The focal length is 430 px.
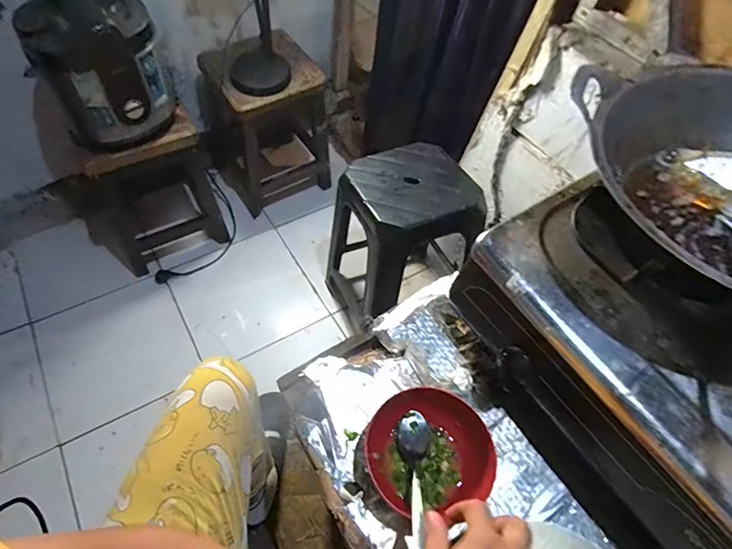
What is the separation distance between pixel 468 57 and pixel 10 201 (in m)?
1.525

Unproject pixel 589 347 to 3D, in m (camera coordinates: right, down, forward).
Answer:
(0.218, 0.073, 0.444)

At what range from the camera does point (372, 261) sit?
0.990 meters

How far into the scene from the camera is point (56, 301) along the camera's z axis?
1280 millimetres

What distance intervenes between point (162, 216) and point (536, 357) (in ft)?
4.348

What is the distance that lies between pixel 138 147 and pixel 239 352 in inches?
24.63

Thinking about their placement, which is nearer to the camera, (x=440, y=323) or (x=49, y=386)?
(x=440, y=323)

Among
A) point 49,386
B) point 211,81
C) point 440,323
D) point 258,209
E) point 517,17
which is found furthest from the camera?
point 258,209

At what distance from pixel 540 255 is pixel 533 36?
0.628 metres

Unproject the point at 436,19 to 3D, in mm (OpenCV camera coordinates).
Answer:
(169, -638, 1132)

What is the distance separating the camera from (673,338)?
1.516ft

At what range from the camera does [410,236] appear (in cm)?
96.7

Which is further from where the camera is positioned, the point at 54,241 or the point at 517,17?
the point at 54,241

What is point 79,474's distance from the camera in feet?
3.374

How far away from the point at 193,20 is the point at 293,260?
0.761 m

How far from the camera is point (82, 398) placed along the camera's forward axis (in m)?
1.109

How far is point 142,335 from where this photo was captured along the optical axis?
1257 millimetres

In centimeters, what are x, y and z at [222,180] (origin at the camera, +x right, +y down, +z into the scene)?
(-51.2, -32.8, 147.8)

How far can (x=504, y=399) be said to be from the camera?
0.572 m

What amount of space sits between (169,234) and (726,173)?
1.360 metres

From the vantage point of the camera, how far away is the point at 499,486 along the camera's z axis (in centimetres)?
52.0

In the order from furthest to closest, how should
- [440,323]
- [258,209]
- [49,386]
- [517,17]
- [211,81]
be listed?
1. [258,209]
2. [211,81]
3. [49,386]
4. [517,17]
5. [440,323]

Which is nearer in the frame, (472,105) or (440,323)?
(440,323)
